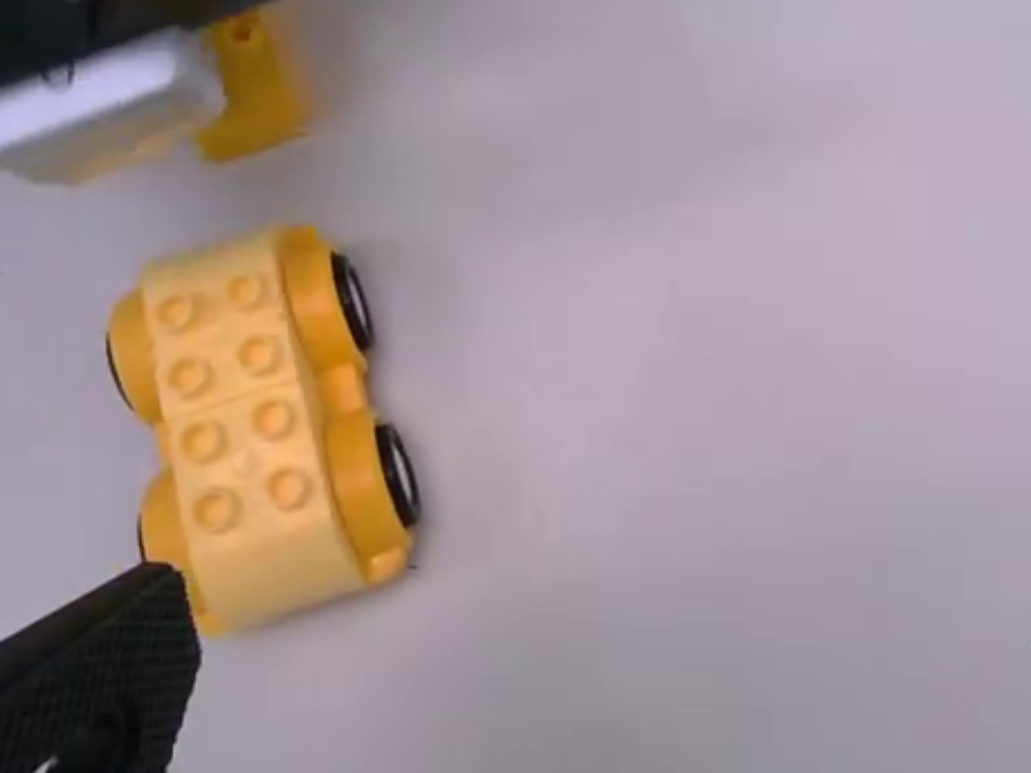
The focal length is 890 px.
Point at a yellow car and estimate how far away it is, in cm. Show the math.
Location: (281, 502)
Opposite edges: (204, 249), (304, 607)
Size in pixels = √((304 − 204)² + (607 − 249)²) = 372 px
Actual size ≈ 8.7 cm
Depth = focal length × actual size ÷ size in pixels = 890 × 8.7 ÷ 372 = 20.8 cm
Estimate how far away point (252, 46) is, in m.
0.25
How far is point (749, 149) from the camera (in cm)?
27.2
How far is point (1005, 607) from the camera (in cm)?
23.1
